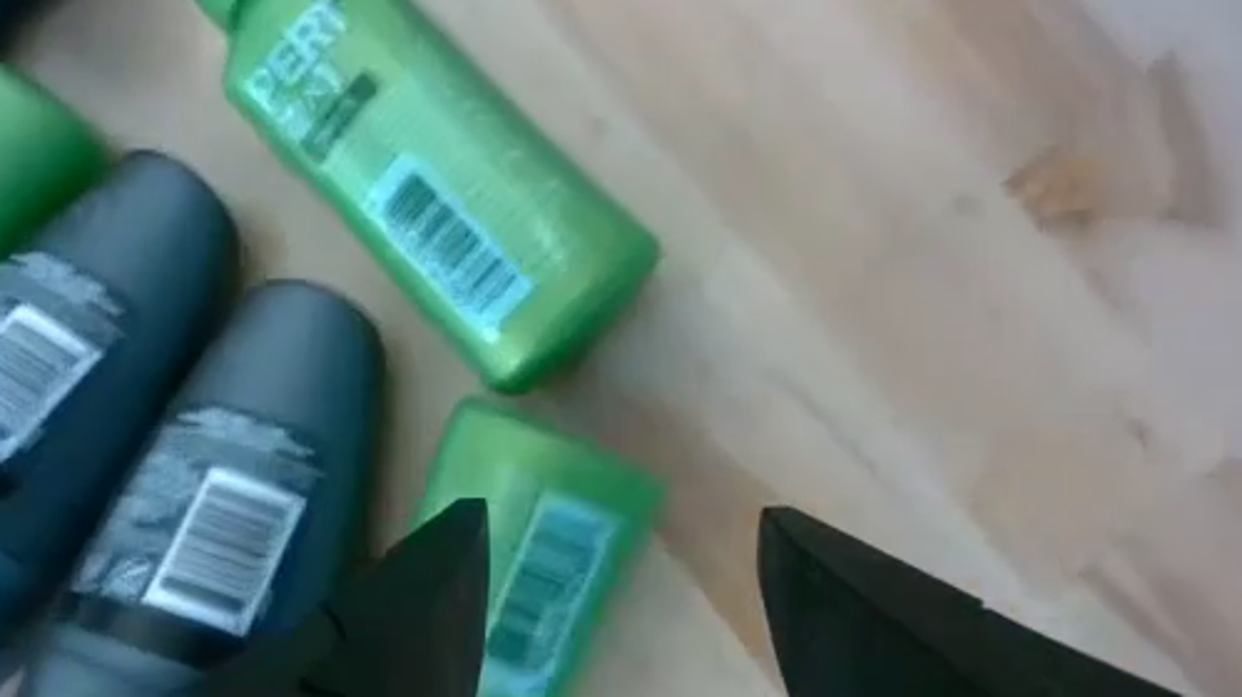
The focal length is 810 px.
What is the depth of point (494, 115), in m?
0.128
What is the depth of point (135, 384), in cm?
13.8
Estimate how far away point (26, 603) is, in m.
0.129
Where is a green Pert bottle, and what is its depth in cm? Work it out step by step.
Position in the image: (521, 255)
Endpoints: (329, 200), (466, 63)
Size in pixels = √((466 − 329)² + (200 − 63)²) = 194 px
True size ≈ 3.2 cm
Distance = focal length × true size ÷ size in pixels = 810 × 3.2 ÷ 194 = 13.4 cm
